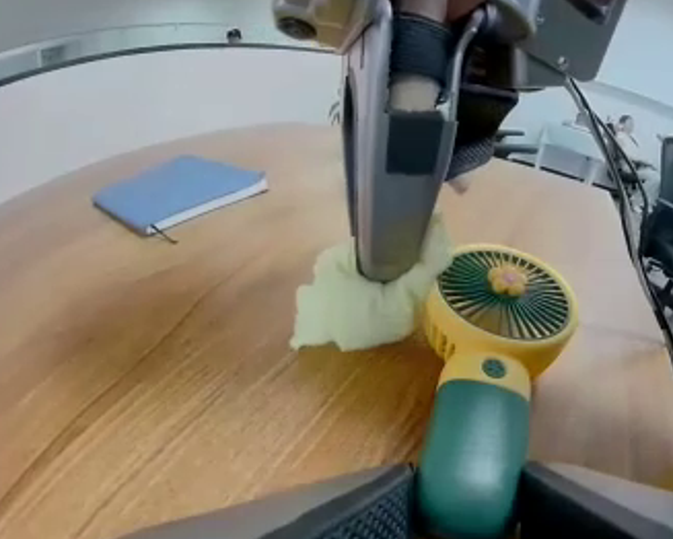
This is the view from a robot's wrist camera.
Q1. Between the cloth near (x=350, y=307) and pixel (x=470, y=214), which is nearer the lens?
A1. the cloth near (x=350, y=307)

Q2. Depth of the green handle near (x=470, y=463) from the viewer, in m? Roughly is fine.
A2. about 0.07 meters

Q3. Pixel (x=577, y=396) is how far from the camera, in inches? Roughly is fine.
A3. about 5 inches

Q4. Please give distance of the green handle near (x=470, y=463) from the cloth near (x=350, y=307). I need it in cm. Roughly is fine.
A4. about 9 centimeters

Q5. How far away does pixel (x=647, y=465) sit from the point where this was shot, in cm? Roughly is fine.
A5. about 8 centimeters

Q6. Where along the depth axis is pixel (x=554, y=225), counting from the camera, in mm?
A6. about 325 millimeters

